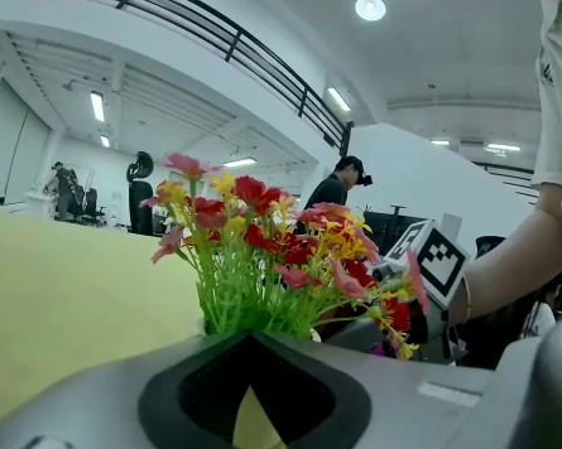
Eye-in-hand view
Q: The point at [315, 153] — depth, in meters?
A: 3.42 meters
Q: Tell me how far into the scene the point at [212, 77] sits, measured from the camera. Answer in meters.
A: 1.88 meters
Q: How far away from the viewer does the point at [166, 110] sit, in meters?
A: 2.79 meters
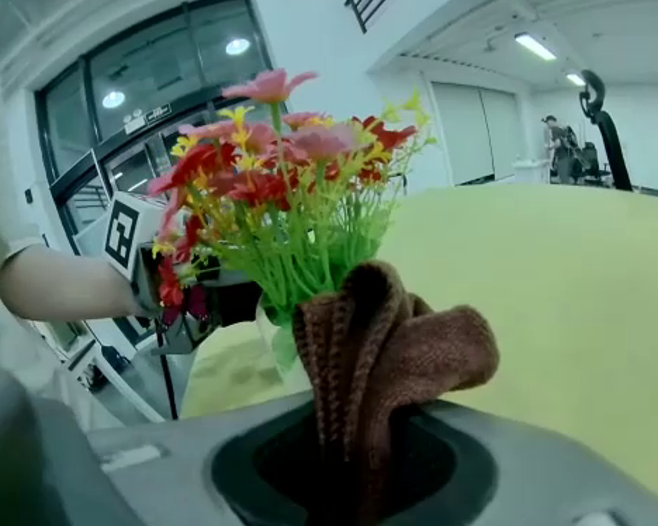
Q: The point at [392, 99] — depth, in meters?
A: 2.76 meters
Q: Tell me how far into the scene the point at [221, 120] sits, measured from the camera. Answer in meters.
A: 2.51 meters
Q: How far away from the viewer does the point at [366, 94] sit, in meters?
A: 2.66 meters
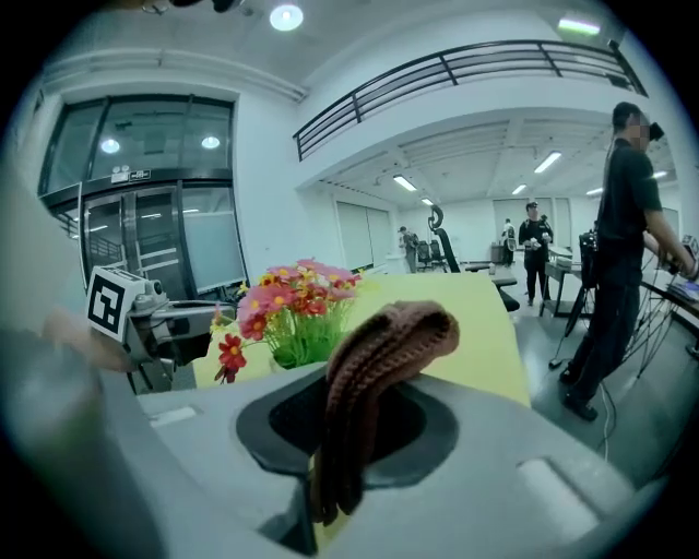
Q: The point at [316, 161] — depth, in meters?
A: 2.57 meters
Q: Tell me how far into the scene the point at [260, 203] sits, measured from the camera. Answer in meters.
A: 2.62 meters
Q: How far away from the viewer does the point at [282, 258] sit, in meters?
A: 3.05 meters
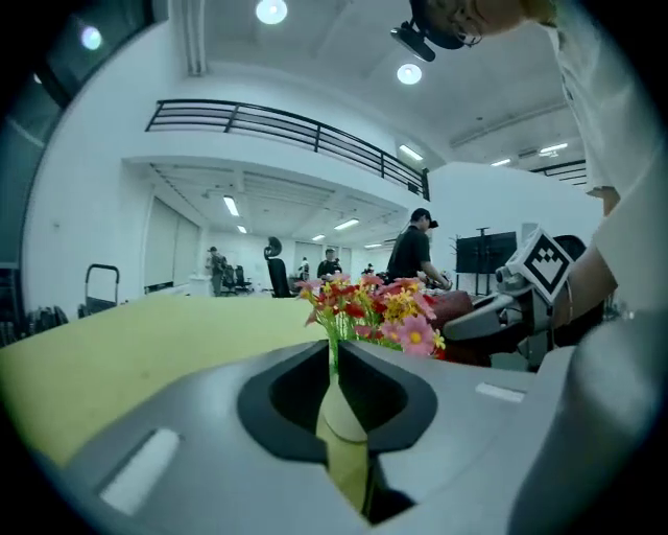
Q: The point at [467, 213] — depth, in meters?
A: 2.75 meters
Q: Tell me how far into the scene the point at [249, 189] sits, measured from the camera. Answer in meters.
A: 3.09 meters
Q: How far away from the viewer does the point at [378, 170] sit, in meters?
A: 3.12 meters
